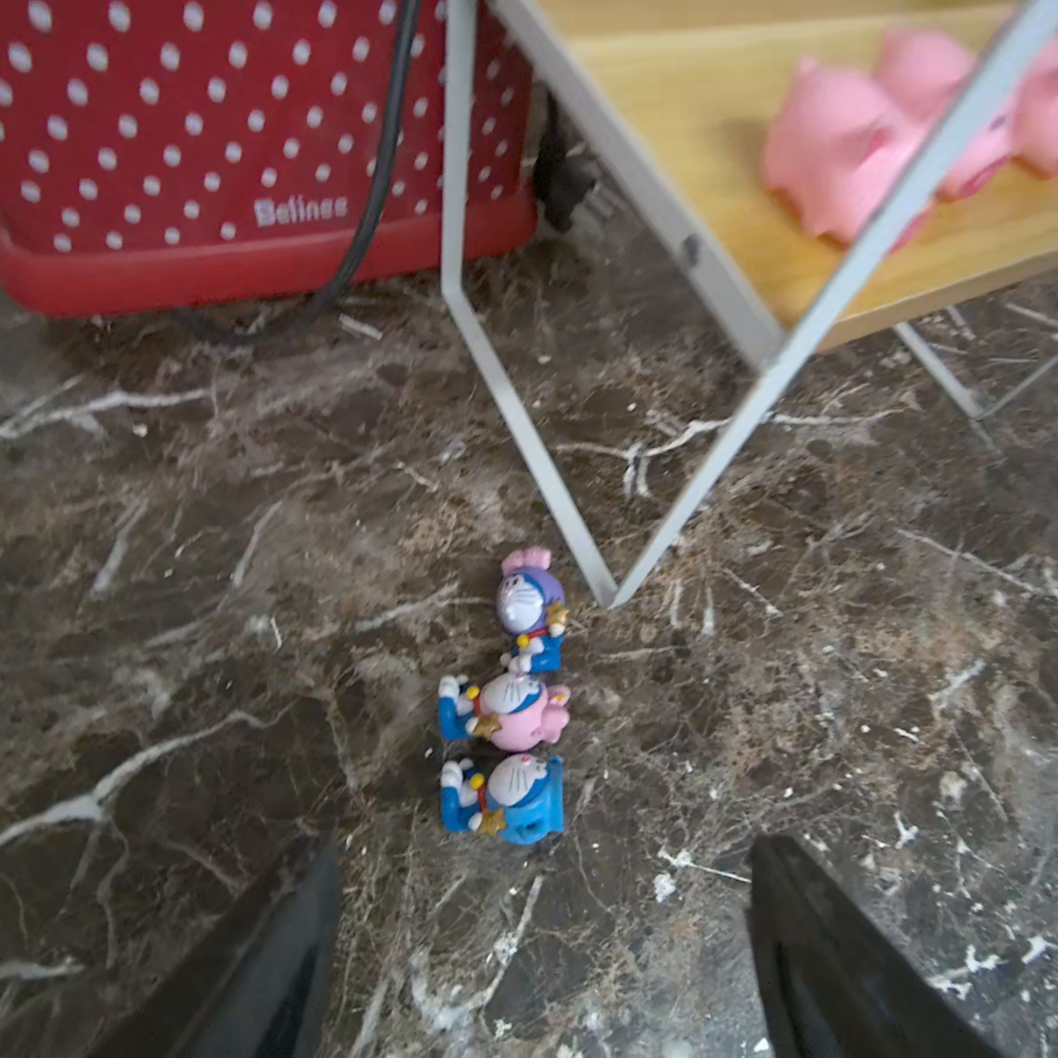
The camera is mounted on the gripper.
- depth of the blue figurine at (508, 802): 21 cm
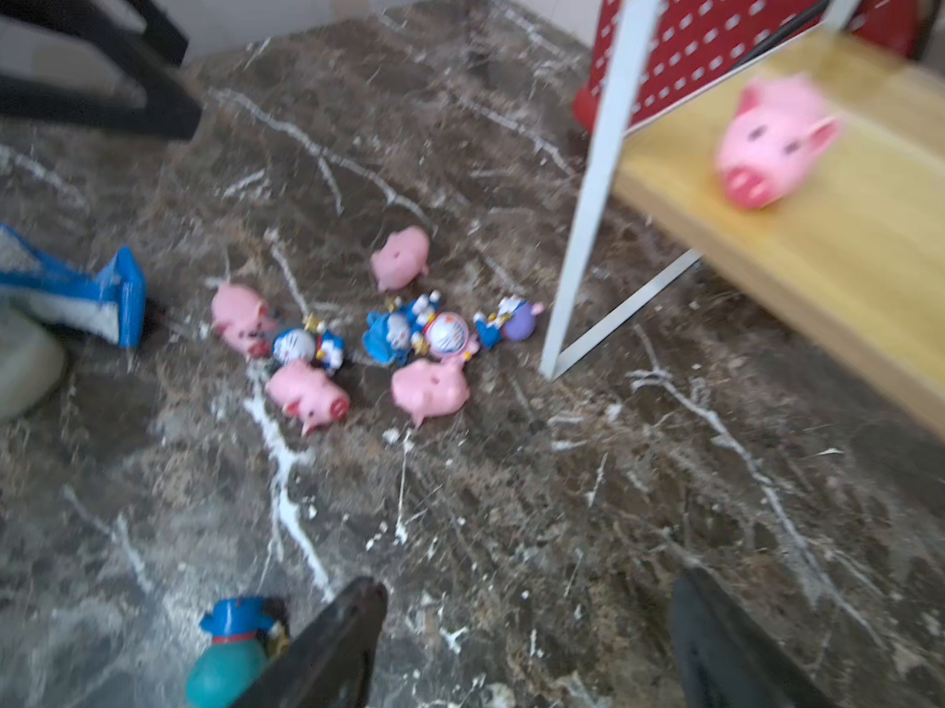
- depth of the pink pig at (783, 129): 13 cm
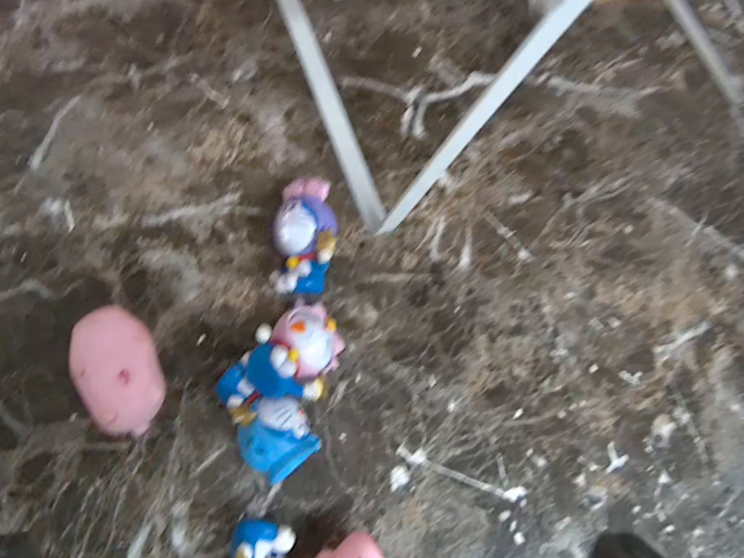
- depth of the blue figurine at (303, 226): 26 cm
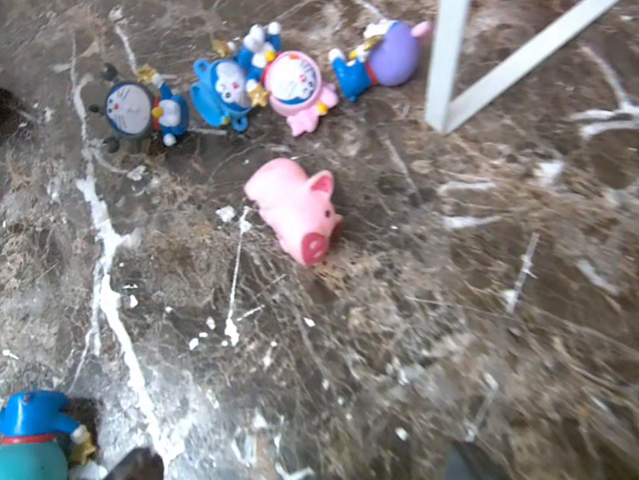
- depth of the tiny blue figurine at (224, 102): 20 cm
